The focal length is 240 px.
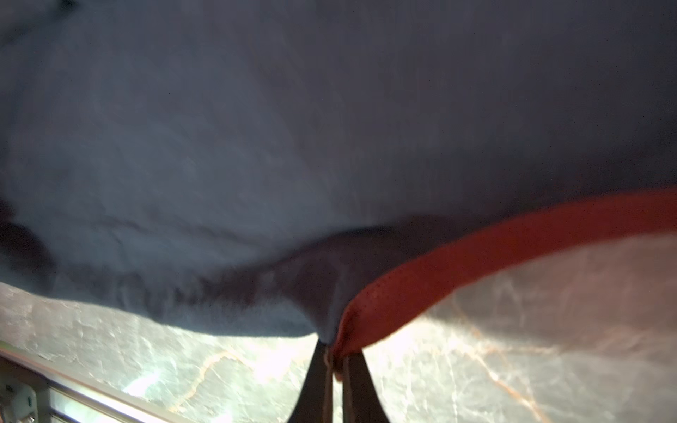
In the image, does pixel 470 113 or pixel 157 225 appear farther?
pixel 157 225

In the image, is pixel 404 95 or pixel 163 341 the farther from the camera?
pixel 163 341

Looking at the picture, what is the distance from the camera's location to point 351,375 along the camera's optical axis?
68 mm

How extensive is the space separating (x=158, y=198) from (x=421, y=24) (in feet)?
0.600

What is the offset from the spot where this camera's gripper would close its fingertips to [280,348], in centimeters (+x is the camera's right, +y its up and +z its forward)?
(-3.4, -3.8, 6.4)

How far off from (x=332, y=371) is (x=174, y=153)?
150 millimetres

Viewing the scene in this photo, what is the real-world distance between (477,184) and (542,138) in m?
0.031

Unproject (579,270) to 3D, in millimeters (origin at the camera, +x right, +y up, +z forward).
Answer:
(113, -28, 109)

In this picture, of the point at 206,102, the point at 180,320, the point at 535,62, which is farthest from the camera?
the point at 180,320

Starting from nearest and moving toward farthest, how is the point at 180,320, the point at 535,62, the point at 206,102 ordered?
1. the point at 535,62
2. the point at 206,102
3. the point at 180,320

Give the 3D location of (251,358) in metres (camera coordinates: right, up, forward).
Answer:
(-0.058, -0.100, 0.167)

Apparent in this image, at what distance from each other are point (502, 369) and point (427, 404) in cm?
4.5

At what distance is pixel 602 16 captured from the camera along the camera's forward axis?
96 mm

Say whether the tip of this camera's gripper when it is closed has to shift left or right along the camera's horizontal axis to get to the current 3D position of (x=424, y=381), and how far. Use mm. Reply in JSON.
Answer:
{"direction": "right", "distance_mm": 52}

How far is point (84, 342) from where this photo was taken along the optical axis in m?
0.224

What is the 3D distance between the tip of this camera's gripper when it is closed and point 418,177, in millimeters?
82

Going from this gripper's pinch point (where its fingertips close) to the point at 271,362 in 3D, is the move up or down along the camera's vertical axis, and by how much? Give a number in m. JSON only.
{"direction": "down", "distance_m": 0.049}

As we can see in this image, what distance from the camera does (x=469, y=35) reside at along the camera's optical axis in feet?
0.358

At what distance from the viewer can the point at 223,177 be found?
143mm

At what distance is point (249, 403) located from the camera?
0.561ft

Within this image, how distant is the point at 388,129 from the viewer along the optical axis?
0.120 meters

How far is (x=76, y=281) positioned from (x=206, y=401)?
15.0cm

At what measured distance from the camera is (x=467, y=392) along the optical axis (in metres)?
0.128

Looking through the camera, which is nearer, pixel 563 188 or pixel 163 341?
pixel 563 188

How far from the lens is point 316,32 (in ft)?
0.418

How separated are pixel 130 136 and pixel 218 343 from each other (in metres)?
0.149

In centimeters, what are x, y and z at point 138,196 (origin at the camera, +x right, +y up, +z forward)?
(-13.6, 0.6, 16.5)
